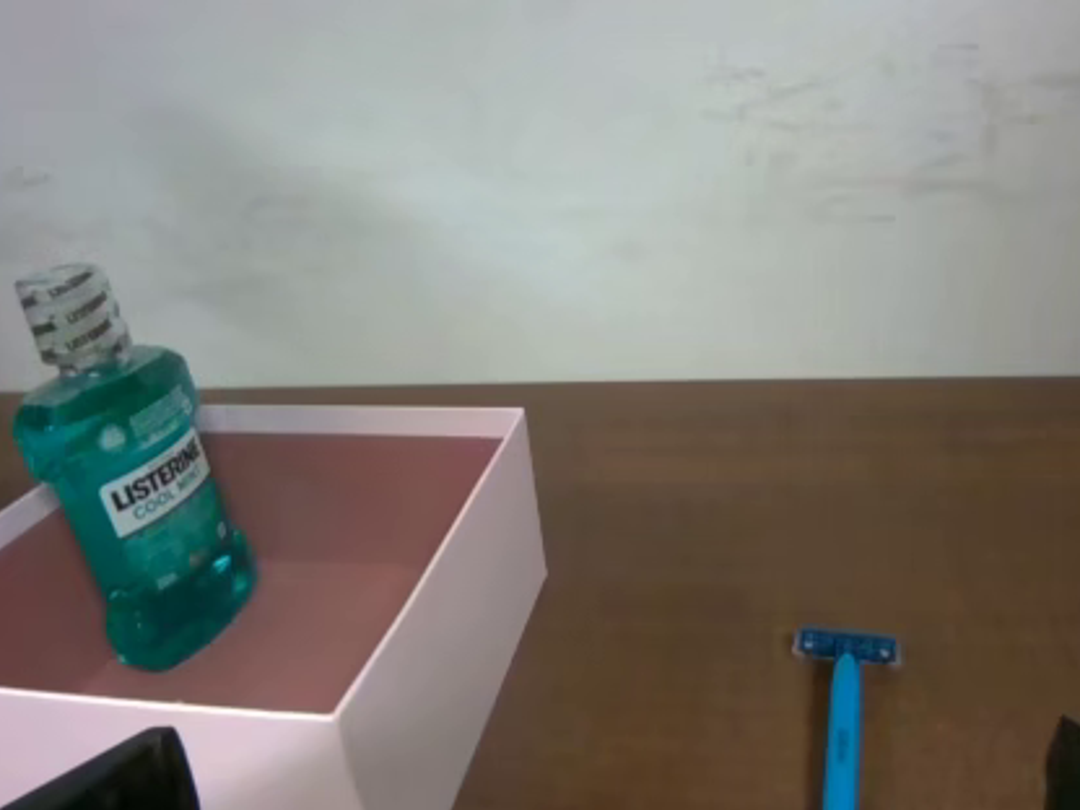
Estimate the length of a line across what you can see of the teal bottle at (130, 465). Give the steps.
True size ≈ 17.5 cm
Opposite edges: (40, 274), (212, 638)
Size in pixels = √((212 − 40)² + (638 − 274)²) = 403 px
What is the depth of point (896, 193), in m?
0.540
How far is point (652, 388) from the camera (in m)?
0.622
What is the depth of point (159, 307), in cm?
67.1
